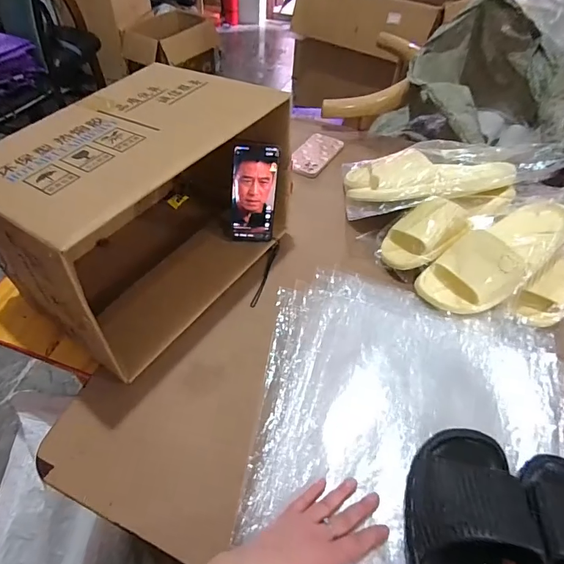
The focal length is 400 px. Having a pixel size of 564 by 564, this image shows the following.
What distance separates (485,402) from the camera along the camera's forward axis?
0.563m

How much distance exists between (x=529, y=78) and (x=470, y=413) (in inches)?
45.66

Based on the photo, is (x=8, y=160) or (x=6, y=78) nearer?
(x=8, y=160)

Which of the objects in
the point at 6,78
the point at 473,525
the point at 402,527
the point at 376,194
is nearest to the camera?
the point at 473,525

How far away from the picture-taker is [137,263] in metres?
0.732

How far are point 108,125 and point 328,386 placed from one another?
0.470 m

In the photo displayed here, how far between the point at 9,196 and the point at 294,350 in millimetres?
410

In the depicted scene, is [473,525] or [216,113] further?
[216,113]

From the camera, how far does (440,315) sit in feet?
2.120

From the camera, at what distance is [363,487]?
48.2 cm

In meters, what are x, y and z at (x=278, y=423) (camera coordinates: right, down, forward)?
(-0.007, 0.183, 0.507)

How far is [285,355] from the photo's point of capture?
0.556 metres

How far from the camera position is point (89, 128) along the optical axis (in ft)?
1.744

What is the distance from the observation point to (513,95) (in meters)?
1.374

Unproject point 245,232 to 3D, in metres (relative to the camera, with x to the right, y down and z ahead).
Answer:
(-0.068, -0.087, 0.710)

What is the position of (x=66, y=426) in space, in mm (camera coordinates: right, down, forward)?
(-287, 193, 487)

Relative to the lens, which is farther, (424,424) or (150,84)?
(150,84)

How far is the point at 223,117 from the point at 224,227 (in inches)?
8.39

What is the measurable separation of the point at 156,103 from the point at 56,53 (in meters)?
2.119

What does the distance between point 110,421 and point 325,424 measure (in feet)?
0.937

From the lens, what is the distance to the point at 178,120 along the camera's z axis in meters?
0.543

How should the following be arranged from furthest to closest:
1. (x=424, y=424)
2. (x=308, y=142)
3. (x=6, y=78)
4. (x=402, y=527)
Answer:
(x=6, y=78)
(x=308, y=142)
(x=424, y=424)
(x=402, y=527)

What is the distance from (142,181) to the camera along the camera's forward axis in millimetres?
437
